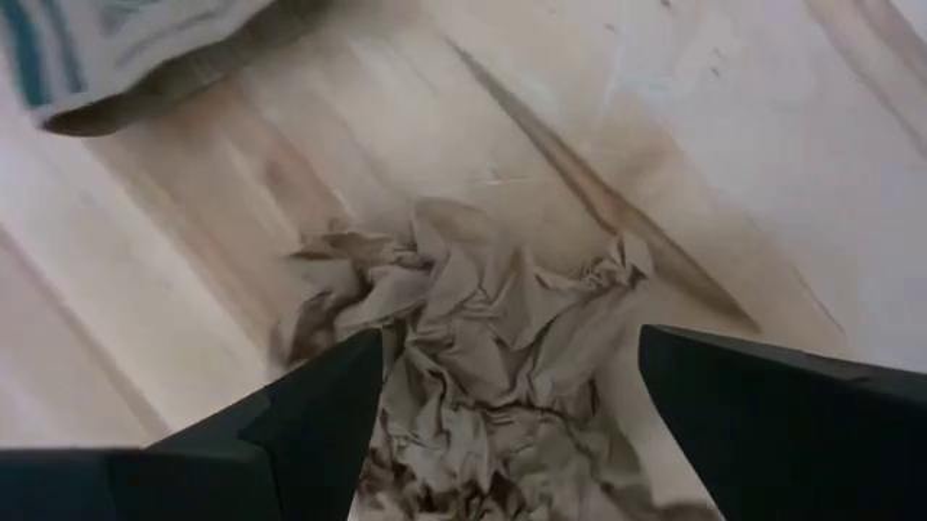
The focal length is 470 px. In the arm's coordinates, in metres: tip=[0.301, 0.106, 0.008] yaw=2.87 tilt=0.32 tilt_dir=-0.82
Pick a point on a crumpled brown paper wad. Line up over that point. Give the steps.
Crumpled brown paper wad: pixel (485, 348)
Going straight down, the gripper lands at: (511, 341)
Gap right in the image ≈ -0.006 m
Gap up in the image ≈ -0.002 m
Image right, in the arm's axes = (cos(yaw), sin(yaw)) = (cos(2.87), sin(2.87)) = (-0.963, 0.268)
Image up, in the arm's axes = (-sin(yaw), cos(yaw)) = (-0.268, -0.963)
Move = gap right · image right + gap up · image up = -0.006 · (-0.963, 0.268) + (-0.002) · (-0.268, -0.963) = (0.006, 0.000) m
New position = tip + move = (0.301, 0.106) + (0.006, 0.000) = (0.307, 0.106) m
Distance to move = √(0.006² + 0.000²) = 0.006 m
Lined up before the move (within 0.02 m)? 0.006 < 0.02, so yes
